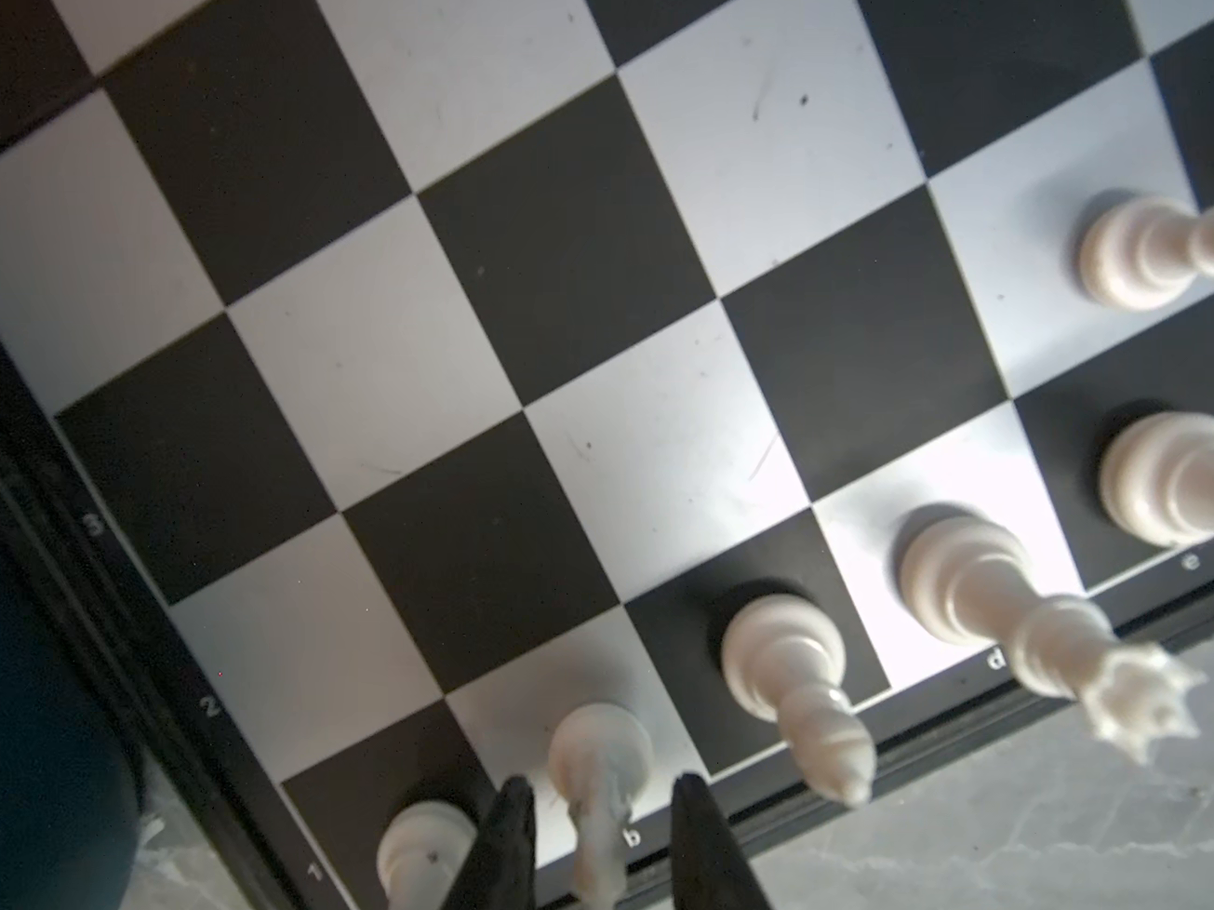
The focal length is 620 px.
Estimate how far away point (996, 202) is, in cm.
9.7
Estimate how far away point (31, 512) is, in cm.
10.6
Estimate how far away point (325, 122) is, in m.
0.10
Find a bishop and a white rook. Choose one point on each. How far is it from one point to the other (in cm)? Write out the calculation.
Bishop: pixel (787, 662), depth ~ 9.5 cm
White rook: pixel (424, 850), depth ~ 10.7 cm
Offset in the image plane ~ 6.8 cm
Depth offset = 10.7 - 9.5 = 1.2 cm
Distance = sqrt(offset in the image plane**2 + depth offset**2) = sqrt(6.8**2 + 1.2**2) = 6.9 cm
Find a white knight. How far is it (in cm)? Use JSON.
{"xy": [599, 743], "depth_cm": 10.4}
